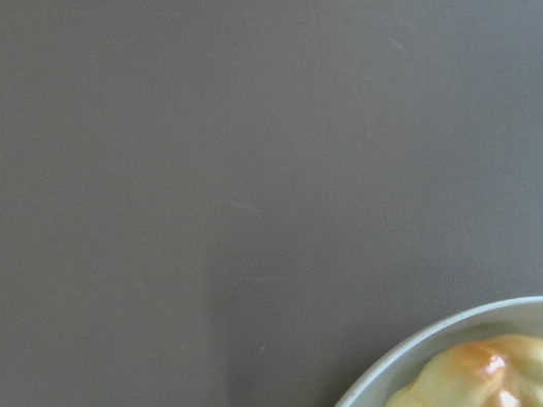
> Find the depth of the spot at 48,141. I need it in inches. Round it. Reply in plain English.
The distance between the lens and the spot at 48,141 is 7 inches.
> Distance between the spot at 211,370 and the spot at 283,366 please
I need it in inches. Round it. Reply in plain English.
Between the spot at 211,370 and the spot at 283,366, the distance is 1 inch.
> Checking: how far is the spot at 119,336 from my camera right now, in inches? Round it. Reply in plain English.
From the viewpoint of this photo, the spot at 119,336 is 7 inches away.
